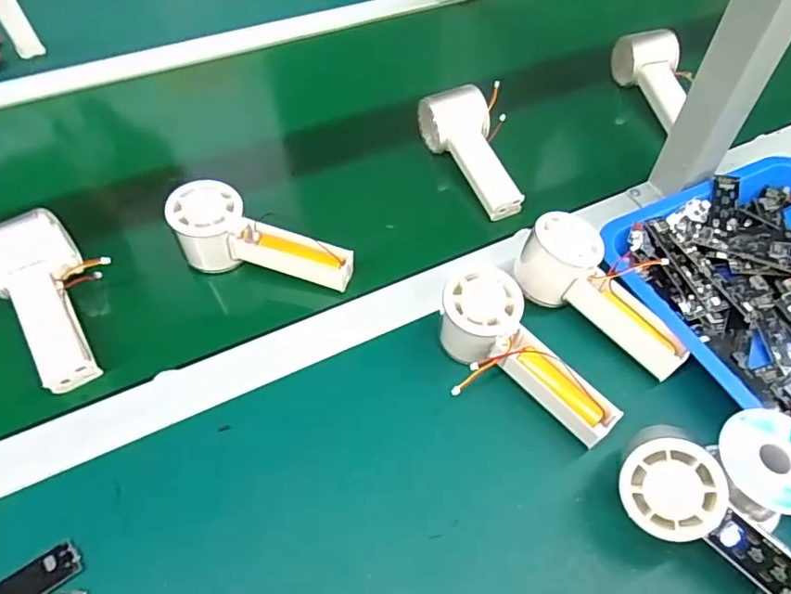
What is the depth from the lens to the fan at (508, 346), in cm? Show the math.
Opposite edges: (450, 278), (589, 448)
Real size across the line of sight ≈ 16.0 cm
Apparent size = √((589 − 450)² + (448 − 278)²) = 220 px
Focal length ≈ 550 px
Distance = focal length × real size ÷ apparent size = 550 × 16.0 ÷ 220 = 40.0 cm
